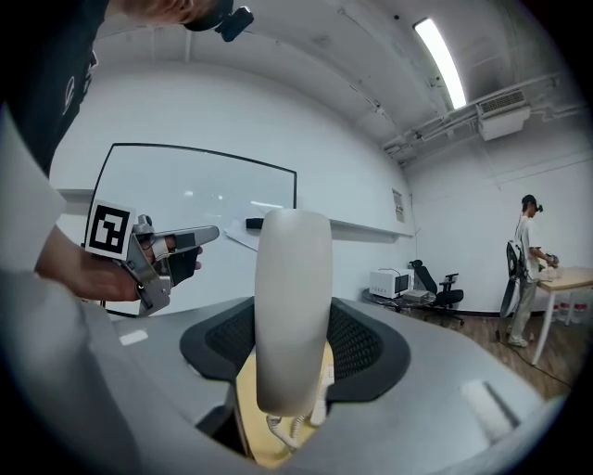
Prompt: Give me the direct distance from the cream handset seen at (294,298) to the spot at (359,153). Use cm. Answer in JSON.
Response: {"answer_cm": 209.8}

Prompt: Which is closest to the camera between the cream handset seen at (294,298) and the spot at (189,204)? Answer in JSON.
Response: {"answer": "cream handset seen at (294,298)"}

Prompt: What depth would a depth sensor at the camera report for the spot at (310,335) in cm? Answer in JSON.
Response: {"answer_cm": 7.6}

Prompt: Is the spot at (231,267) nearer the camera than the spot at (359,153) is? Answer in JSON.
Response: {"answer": true}

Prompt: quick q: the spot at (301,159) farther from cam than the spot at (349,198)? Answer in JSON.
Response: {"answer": false}

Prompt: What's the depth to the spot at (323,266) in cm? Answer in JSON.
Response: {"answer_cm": 8.5}

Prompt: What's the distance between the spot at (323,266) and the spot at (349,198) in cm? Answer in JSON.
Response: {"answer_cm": 144.0}

